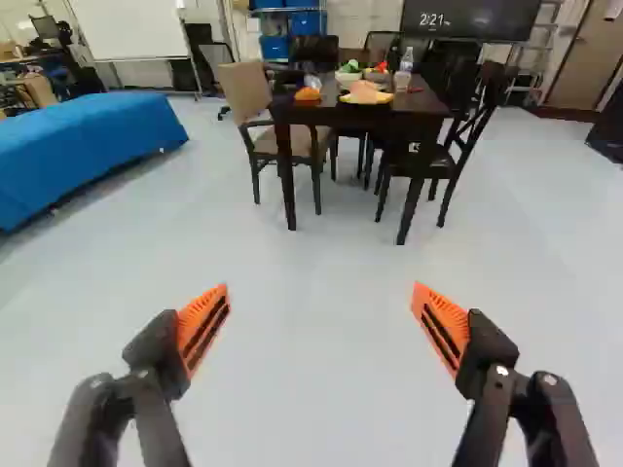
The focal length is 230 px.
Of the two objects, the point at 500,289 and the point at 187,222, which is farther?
the point at 187,222

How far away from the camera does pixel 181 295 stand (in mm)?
1123

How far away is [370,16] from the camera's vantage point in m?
3.664

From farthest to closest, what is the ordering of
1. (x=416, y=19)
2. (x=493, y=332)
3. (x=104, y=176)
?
(x=416, y=19) → (x=104, y=176) → (x=493, y=332)

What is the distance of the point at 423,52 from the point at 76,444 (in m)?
4.655

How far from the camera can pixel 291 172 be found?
1.237 metres

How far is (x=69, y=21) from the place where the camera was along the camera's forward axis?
3.895 m

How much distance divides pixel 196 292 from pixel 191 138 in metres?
2.448

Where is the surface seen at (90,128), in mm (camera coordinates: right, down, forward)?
(-1719, -840, 1683)

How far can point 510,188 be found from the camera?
6.240 ft

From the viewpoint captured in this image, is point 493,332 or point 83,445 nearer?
point 83,445

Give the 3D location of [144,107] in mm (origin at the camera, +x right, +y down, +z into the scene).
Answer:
(-1546, -1178, 2007)

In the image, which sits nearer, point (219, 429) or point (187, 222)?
point (219, 429)

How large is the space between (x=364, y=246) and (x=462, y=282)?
0.532m

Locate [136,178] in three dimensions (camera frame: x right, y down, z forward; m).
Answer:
(-1.642, -0.564, 2.054)

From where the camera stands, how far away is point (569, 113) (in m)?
3.754

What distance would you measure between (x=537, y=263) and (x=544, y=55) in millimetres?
4471

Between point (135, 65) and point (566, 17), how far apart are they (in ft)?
24.749

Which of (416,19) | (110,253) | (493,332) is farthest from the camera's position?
(416,19)

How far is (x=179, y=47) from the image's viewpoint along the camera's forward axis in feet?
12.764

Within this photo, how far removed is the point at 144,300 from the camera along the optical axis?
1105 mm

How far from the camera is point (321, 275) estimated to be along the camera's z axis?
120.4 centimetres

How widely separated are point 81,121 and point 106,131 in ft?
0.561
